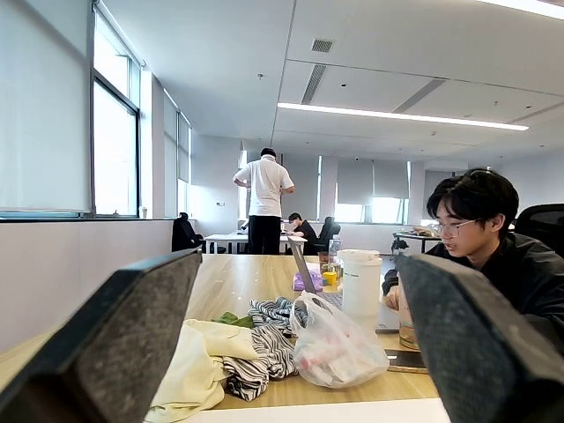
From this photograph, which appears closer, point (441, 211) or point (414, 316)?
point (414, 316)

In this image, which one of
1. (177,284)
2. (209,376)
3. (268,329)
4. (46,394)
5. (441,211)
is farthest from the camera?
(441,211)

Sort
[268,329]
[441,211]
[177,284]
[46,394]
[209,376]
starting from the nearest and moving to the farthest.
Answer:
[46,394] → [177,284] → [209,376] → [268,329] → [441,211]

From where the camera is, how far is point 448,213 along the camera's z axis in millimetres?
789

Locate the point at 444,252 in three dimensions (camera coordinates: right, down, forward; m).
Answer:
(0.571, 0.077, 0.986)

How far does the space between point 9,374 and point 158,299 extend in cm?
54.3

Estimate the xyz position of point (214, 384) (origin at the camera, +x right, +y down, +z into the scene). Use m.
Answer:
(-0.102, 0.209, 0.366)

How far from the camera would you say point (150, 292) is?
0.065 metres

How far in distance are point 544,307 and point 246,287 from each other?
31.61 inches

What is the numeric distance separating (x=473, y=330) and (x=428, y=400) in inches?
16.70

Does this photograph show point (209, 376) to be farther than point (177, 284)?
Yes

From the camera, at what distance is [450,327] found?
6.4 centimetres

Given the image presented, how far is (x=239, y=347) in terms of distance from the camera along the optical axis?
0.405m

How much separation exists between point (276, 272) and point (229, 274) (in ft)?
0.644

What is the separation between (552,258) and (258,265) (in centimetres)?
101.9

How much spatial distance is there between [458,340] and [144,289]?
0.074 meters

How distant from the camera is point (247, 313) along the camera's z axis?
680mm

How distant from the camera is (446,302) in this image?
66 millimetres

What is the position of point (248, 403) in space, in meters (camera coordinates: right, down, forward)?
(-0.055, 0.234, 0.364)

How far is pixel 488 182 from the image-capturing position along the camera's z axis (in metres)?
0.746

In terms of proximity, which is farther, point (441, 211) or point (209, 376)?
point (441, 211)

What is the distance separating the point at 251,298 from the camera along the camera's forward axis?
81.1 cm

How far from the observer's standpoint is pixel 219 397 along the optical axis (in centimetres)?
35.9
